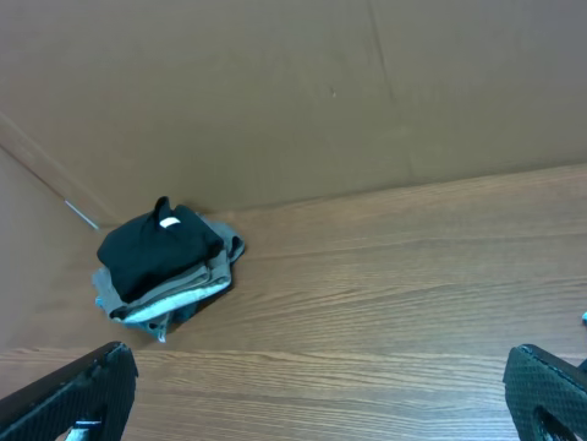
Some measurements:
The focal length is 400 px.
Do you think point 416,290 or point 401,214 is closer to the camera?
point 416,290

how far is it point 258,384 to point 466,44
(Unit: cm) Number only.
63.0

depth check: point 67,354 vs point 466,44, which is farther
point 67,354

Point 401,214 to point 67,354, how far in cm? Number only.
75.3

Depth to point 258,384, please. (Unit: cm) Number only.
63.8

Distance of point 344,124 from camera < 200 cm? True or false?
True.

